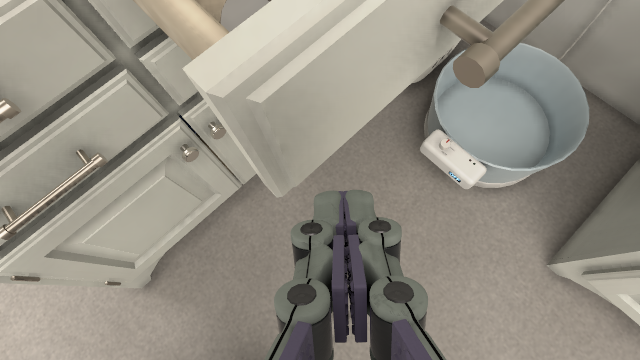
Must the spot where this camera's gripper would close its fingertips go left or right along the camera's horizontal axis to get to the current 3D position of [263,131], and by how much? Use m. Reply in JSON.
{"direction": "left", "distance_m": 0.032}

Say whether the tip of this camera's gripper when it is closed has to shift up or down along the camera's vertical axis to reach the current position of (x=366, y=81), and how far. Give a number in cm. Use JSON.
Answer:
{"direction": "up", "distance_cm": 6.8}

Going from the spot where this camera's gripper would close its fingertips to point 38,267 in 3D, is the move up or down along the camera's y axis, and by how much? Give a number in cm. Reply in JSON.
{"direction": "down", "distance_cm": 12.5}

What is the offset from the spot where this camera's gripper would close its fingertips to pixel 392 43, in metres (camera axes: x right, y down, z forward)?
(0.022, -0.082, 0.016)

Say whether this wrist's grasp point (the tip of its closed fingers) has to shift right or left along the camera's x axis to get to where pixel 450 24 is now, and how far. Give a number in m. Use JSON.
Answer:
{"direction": "right", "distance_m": 0.055}

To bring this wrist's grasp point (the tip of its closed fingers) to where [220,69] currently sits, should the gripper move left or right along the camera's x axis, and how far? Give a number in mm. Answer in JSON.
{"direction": "left", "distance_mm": 40}

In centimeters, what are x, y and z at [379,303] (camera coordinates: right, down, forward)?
(1.5, 3.1, 8.7)

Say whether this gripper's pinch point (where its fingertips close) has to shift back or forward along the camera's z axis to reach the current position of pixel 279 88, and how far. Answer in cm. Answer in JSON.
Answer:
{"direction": "back", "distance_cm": 2.3}

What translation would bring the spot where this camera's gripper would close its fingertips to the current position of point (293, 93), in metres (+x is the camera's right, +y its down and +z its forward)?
(-0.020, -0.052, -0.015)

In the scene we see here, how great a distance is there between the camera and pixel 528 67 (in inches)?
38.44

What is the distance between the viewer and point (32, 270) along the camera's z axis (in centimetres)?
57.1

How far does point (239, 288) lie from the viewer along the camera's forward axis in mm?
950

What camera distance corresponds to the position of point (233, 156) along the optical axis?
772mm

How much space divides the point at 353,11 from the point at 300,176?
0.10m

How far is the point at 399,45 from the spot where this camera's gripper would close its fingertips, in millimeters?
91

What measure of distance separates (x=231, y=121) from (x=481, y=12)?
184 mm

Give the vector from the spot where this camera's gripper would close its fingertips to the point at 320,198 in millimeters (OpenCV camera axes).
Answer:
(-10, -14, 3)

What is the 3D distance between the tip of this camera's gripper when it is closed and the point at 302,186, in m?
0.90

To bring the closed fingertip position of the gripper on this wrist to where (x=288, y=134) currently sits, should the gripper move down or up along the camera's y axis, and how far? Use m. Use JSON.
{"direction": "up", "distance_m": 0.040}

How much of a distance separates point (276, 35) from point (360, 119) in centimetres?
9.7
